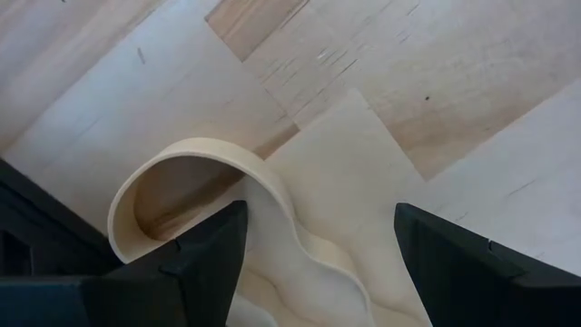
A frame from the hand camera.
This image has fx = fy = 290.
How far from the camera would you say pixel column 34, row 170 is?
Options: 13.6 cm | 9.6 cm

9.6 cm

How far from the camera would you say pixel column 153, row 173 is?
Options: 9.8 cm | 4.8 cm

9.8 cm

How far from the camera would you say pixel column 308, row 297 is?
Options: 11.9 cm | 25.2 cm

11.9 cm

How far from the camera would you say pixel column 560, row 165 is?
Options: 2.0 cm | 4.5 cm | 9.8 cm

9.8 cm

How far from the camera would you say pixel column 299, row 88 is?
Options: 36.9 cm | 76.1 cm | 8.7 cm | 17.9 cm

8.7 cm

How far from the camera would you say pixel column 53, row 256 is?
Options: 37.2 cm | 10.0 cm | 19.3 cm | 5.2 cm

10.0 cm

